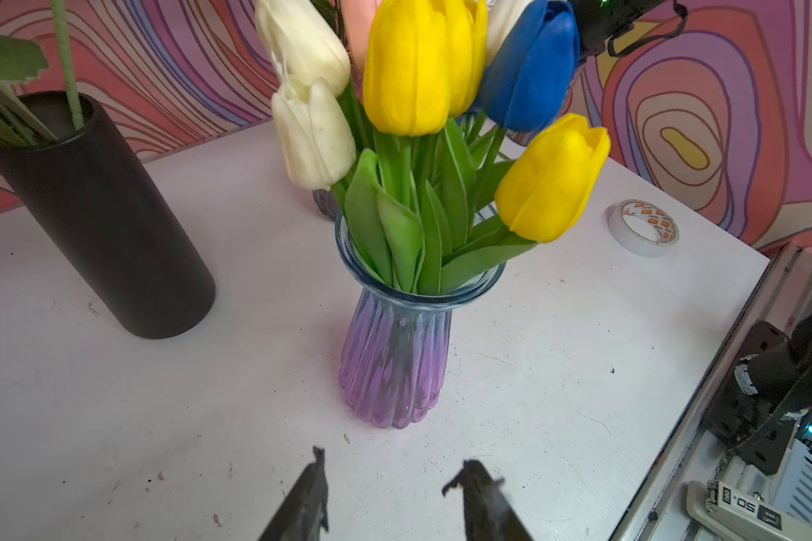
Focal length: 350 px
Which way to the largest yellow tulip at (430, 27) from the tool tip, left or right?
I'd say right.

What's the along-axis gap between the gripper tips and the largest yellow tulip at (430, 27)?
Estimated 7.5 centimeters.

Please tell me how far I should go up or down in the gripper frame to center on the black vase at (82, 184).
The gripper should go 3.5 centimeters up.

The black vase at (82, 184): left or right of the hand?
I'd say left.

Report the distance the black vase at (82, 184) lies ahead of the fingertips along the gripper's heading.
Still 18.4 centimeters.

